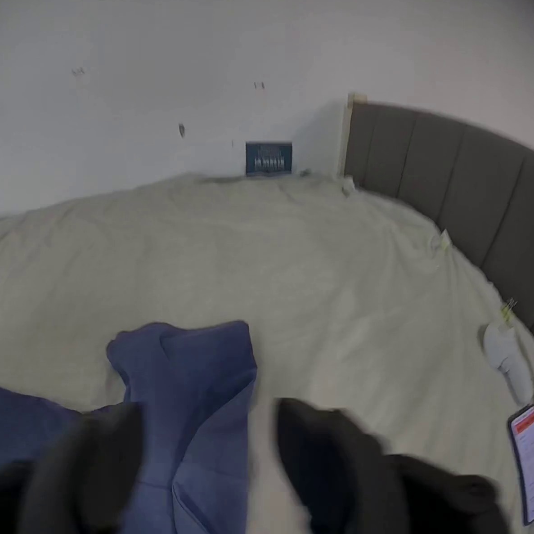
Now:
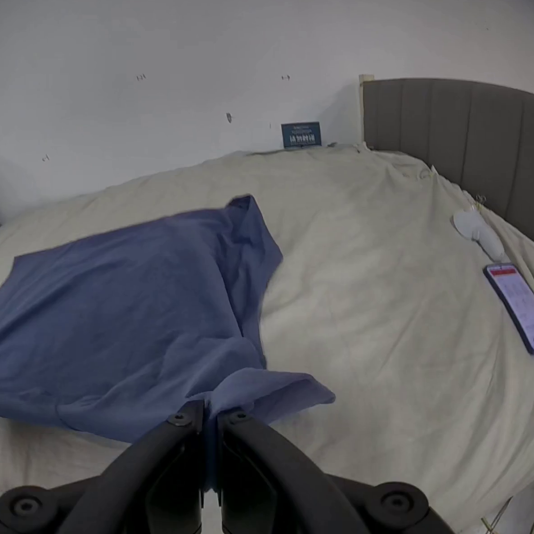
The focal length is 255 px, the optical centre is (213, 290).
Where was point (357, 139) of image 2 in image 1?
[335, 167]
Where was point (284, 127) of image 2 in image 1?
[249, 147]
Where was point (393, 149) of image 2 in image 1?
[388, 192]
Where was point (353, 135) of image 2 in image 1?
[329, 160]
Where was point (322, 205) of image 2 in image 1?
[319, 319]
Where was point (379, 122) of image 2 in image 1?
[370, 154]
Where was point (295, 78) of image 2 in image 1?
[271, 87]
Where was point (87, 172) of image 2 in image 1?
[8, 189]
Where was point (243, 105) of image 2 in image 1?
[201, 115]
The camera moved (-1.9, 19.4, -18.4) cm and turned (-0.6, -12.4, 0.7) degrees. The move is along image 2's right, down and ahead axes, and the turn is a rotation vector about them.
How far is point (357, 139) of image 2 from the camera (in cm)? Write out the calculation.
Match in image 1: (335, 167)
Lens distortion: too large to triangulate
Estimated depth ≈ 92.7 cm
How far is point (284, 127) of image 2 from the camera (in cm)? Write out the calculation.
Match in image 1: (249, 147)
Lens distortion: too large to triangulate
Estimated depth ≈ 95.4 cm
